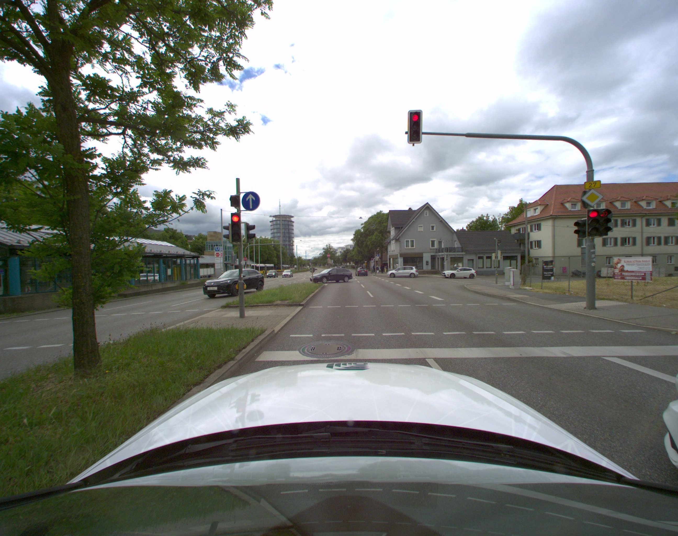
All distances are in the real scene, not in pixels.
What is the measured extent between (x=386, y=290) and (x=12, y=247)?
722 inches

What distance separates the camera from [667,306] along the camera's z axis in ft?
25.6

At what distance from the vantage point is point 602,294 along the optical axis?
33.7 ft

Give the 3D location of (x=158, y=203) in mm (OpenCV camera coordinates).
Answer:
(-2471, -830, 3382)

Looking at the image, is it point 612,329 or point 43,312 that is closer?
point 612,329

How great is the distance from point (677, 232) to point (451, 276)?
38903 millimetres

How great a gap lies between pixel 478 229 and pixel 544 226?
11028 millimetres

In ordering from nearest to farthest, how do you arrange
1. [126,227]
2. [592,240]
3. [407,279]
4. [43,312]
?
[126,227], [43,312], [407,279], [592,240]

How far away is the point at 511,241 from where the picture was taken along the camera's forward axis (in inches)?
1612

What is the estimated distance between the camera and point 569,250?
3943 centimetres

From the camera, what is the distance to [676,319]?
256 inches

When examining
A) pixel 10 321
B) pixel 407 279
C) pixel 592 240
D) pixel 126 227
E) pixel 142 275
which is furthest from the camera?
pixel 592 240

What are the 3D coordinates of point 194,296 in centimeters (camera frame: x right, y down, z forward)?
(-960, 192, 1631)

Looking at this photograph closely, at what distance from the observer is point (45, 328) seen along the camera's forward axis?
7689 mm

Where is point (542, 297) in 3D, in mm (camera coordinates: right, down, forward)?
(8491, 1296, 10833)

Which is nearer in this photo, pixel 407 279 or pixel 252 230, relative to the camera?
pixel 252 230

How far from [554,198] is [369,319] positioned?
164 ft

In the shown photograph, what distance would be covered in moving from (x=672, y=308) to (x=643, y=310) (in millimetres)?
810

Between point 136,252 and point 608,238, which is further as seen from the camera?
point 608,238

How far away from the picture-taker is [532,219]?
42.7 m

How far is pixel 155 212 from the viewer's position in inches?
137

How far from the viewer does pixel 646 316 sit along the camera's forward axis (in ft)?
23.0

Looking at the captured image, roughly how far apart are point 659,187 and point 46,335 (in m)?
73.0
